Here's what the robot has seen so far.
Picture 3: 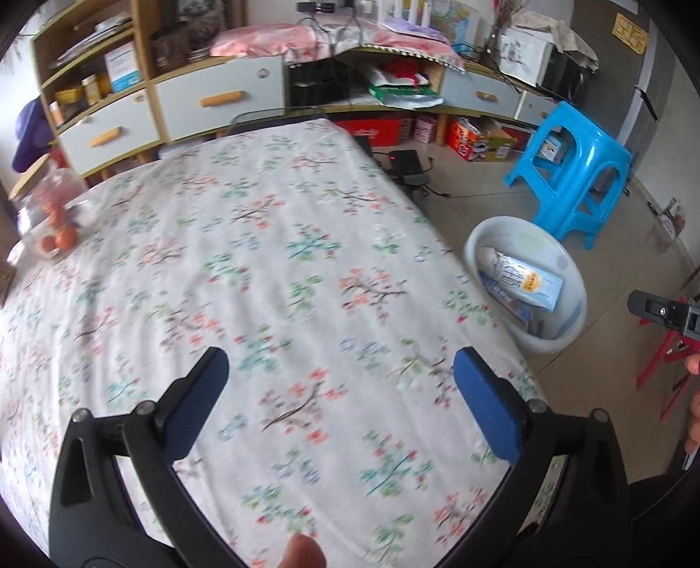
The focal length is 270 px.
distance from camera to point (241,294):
215 mm
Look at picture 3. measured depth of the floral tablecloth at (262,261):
235 mm
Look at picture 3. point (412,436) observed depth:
155 mm
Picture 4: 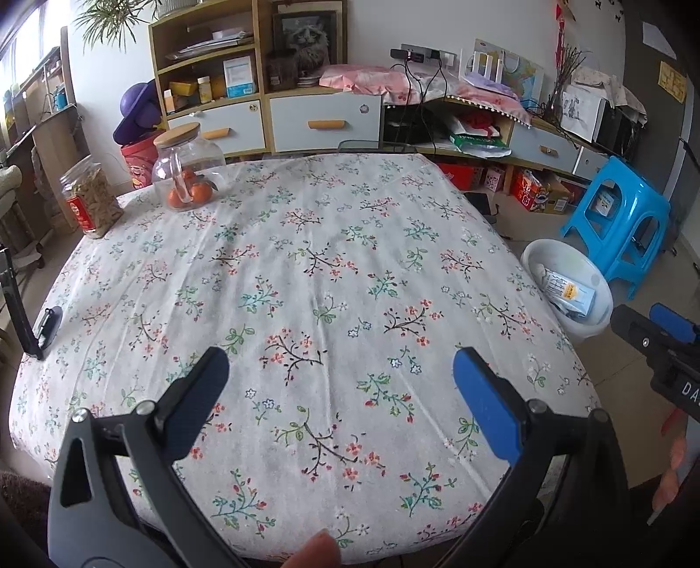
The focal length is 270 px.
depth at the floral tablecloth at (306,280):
285 mm
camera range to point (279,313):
255 mm
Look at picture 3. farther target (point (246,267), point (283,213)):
Point (283,213)
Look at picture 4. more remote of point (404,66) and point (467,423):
Point (404,66)
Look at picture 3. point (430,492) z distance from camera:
129 mm
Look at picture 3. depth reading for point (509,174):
905 mm
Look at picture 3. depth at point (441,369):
183 mm
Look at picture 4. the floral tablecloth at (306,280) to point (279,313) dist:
50 mm
